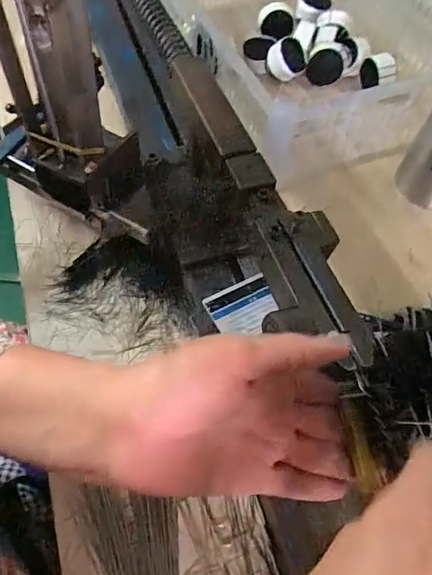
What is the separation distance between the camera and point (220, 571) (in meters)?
0.346

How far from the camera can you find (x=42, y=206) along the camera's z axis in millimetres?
497

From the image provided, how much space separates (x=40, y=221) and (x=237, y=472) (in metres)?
0.375

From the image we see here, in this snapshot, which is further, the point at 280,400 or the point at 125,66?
the point at 125,66

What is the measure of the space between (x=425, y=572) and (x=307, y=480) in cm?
10.5

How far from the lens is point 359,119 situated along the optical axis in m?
0.498

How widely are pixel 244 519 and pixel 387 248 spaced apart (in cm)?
31.2

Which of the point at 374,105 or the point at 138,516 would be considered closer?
the point at 138,516

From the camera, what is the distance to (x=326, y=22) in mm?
627

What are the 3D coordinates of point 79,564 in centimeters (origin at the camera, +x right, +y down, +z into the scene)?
(-10.5, 20.9, 33.5)

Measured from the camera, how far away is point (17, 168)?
43.5cm

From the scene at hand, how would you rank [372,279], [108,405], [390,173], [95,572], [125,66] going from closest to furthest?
[108,405] → [95,572] → [372,279] → [390,173] → [125,66]

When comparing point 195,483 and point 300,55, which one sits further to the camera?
point 300,55

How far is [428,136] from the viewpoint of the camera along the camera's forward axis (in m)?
0.499

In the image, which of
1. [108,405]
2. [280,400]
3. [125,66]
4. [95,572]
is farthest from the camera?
[125,66]

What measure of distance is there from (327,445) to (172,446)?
9.4 cm

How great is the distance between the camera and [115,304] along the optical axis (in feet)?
1.477

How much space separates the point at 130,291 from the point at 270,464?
0.843 feet

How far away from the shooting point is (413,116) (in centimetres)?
53.8

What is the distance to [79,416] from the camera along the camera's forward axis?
214mm

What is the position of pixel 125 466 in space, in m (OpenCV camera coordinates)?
(-0.043, 0.085, 0.210)

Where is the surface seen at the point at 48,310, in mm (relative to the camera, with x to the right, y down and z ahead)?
(-171, 23, 439)

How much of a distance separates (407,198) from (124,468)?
0.460 meters
